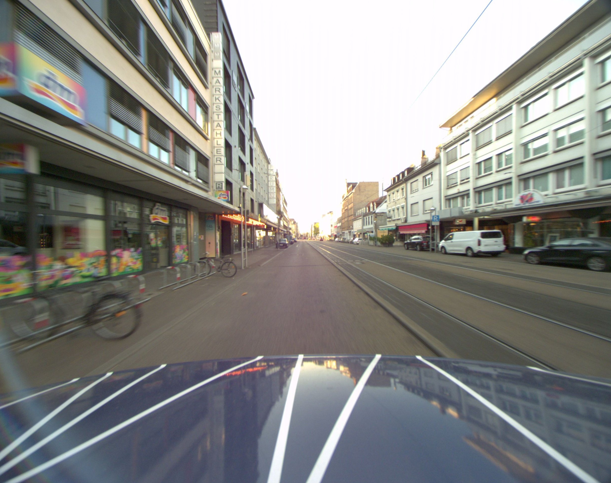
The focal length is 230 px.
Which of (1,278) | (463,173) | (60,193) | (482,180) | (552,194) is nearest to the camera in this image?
(1,278)

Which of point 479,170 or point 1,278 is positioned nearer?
point 1,278

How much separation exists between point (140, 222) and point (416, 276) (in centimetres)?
1113

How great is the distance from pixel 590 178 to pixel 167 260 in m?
23.9

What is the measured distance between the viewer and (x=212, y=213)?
56.4ft

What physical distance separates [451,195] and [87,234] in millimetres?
30296

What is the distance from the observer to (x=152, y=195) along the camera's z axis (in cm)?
935

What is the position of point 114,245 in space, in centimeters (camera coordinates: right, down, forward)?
(-771, 16, 908)

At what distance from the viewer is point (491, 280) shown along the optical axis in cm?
813

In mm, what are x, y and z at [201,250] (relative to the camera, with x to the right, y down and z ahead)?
(-7560, 676, 16459)

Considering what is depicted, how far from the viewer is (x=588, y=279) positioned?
881 cm

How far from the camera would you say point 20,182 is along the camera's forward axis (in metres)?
4.36

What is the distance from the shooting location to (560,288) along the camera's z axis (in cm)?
695

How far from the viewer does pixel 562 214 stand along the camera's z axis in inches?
580

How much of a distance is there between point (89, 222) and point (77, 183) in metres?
1.24

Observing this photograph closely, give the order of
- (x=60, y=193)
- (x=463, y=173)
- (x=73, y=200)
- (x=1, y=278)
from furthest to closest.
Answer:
1. (x=463, y=173)
2. (x=73, y=200)
3. (x=60, y=193)
4. (x=1, y=278)

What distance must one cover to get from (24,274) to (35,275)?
167 millimetres

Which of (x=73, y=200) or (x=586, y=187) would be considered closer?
(x=73, y=200)

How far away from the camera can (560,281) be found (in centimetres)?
841

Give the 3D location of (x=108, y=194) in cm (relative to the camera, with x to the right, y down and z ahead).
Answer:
(-669, -158, 762)

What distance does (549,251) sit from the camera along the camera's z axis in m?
11.7

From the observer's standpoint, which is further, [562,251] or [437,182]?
[437,182]

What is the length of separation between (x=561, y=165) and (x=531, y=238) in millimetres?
5273
